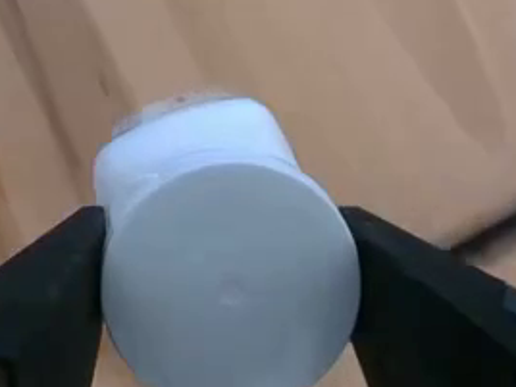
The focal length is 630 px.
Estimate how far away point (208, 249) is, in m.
0.090
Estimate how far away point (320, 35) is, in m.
0.277
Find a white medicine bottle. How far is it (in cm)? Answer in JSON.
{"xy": [226, 255], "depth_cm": 9.0}
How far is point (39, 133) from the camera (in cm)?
42.8
